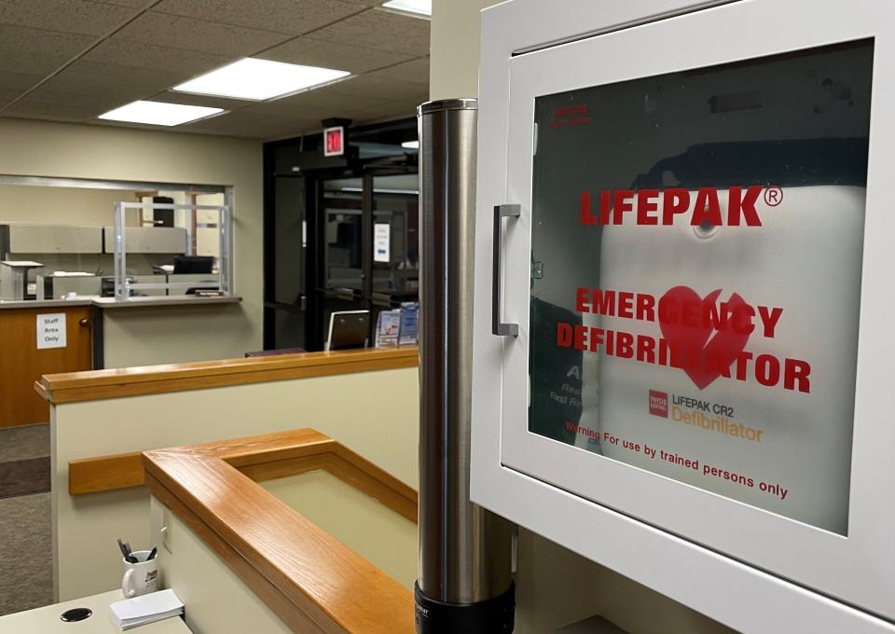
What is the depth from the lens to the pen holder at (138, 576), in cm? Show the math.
Opposite edges: (140, 550), (140, 595)
Actual size parallel to the image plane ≈ 12.5 cm
Apparent size = 595 − 550 = 45 px
Focal length ≈ 790 px
Depth = focal length × actual size / apparent size = 790 × 12.5 / 45 = 219.4 cm
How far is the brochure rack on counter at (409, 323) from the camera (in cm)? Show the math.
Opposite edges: (409, 302), (408, 344)
Actual size parallel to the image plane ≈ 23.2 cm
Apparent size = √((409 − 408)² + (344 − 302)²) = 42 px
Depth = focal length × actual size / apparent size = 790 × 23.2 / 42 = 436.4 cm
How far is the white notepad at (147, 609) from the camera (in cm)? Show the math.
Opposite edges: (114, 617), (181, 600)
Actual size parallel to the image plane ≈ 17.8 cm
Apparent size = √((181 − 114)² + (617 − 600)²) = 69 px
Depth = focal length × actual size / apparent size = 790 × 17.8 / 69 = 203.8 cm
